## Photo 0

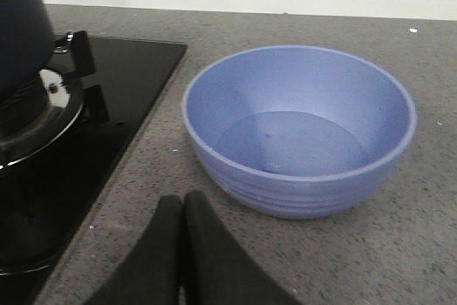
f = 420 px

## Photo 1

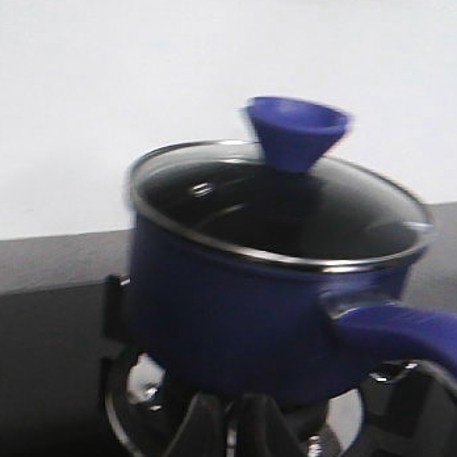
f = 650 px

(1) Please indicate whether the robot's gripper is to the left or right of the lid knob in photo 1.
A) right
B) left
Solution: B
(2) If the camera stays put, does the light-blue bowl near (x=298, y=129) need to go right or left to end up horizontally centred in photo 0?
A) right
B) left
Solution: B
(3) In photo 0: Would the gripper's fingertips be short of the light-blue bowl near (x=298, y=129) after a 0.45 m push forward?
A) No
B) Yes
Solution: A
